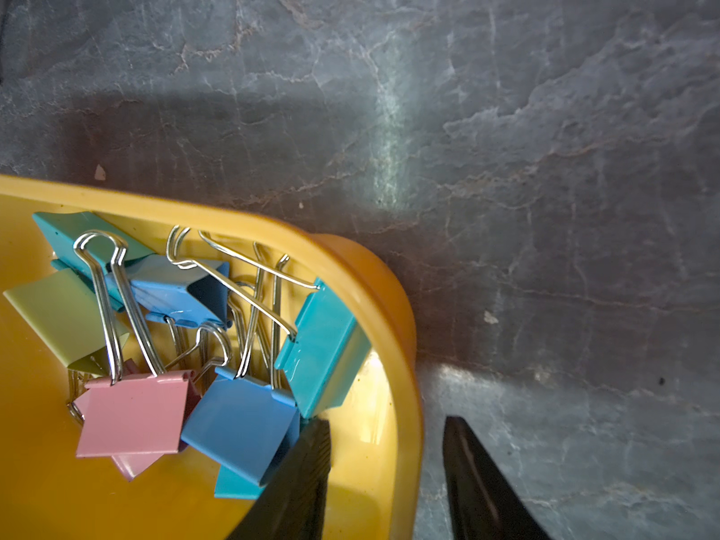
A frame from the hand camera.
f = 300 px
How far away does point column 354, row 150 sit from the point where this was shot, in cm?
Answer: I'd estimate 13.1 cm.
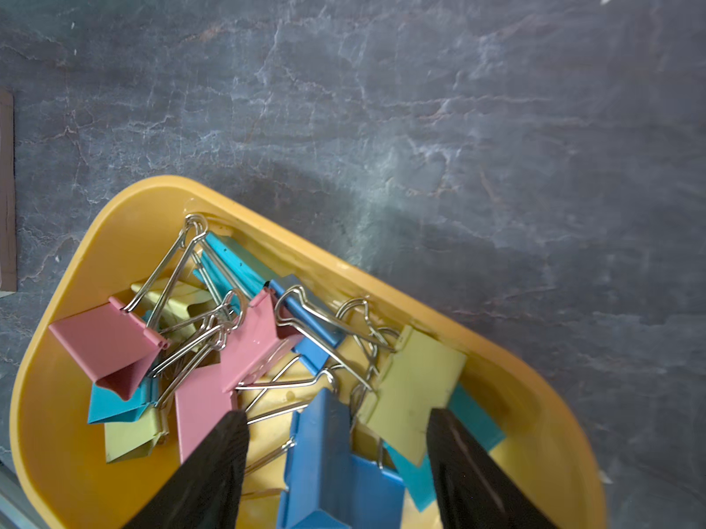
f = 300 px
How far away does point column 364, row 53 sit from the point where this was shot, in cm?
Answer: I'd estimate 20.9 cm.
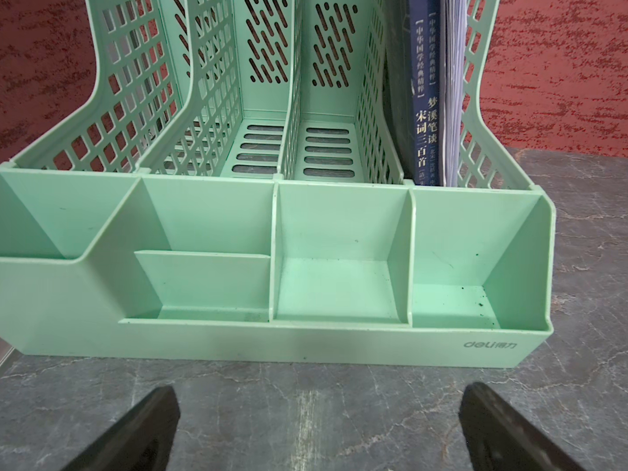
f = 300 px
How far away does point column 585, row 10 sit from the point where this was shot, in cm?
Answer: I'd estimate 32.1 cm.
